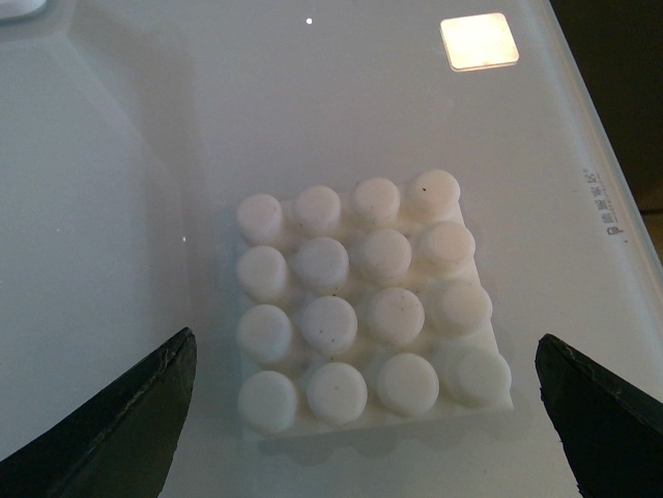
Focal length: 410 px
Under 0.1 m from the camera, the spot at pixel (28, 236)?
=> No.
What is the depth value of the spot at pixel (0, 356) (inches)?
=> 8.8 in.
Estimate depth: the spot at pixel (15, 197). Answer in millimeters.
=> 272 mm.
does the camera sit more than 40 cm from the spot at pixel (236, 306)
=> No.
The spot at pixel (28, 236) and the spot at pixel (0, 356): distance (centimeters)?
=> 7.6 cm.
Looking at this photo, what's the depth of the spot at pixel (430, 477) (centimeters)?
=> 18.4 cm.
